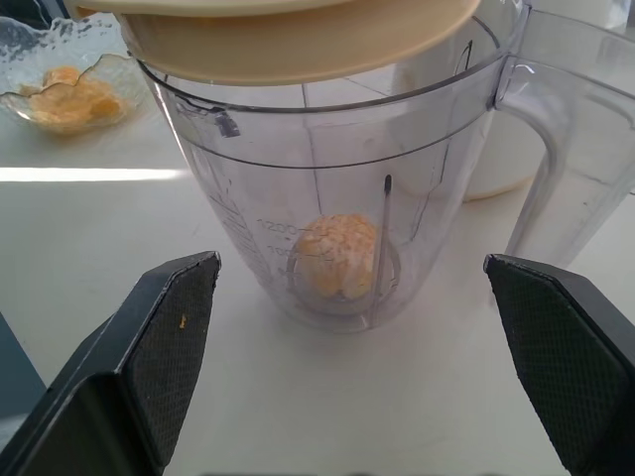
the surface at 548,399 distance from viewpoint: 7.4 cm
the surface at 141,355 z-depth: 6.0 cm
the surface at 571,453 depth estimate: 6.7 cm
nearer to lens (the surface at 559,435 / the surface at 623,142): the surface at 559,435
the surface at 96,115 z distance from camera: 40.1 cm
